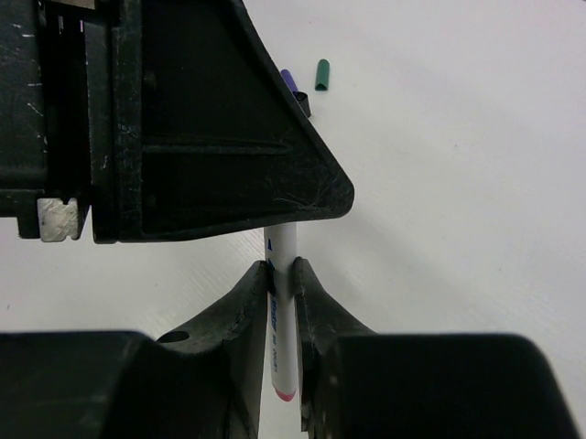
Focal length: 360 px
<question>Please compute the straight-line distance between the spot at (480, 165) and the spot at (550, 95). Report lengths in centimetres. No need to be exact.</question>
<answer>Approximately 10 centimetres</answer>
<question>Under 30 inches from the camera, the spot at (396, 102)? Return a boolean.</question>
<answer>True</answer>
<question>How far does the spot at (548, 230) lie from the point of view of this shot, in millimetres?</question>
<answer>Approximately 283 millimetres</answer>
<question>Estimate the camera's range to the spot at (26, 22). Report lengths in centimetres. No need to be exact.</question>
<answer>Approximately 7 centimetres</answer>
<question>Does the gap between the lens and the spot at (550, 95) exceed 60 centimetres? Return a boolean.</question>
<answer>False</answer>
